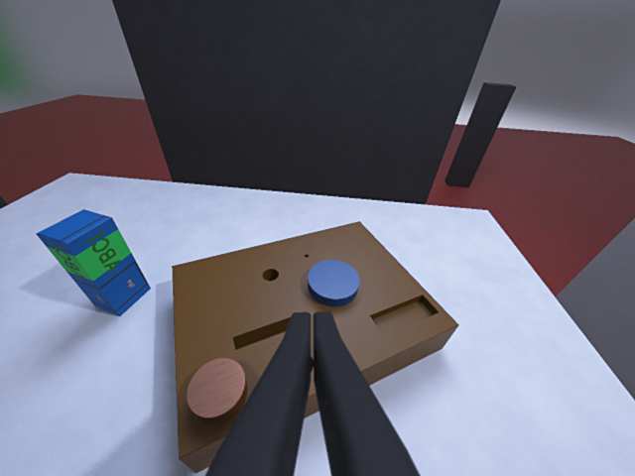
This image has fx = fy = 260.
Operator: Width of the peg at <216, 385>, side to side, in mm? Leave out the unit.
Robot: 32
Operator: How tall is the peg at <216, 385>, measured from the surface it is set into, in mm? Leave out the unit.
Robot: 13
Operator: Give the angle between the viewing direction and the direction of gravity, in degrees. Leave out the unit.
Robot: 51
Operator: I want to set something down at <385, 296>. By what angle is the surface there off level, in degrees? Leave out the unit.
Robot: 0
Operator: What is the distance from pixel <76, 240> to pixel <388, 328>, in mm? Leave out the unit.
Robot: 246
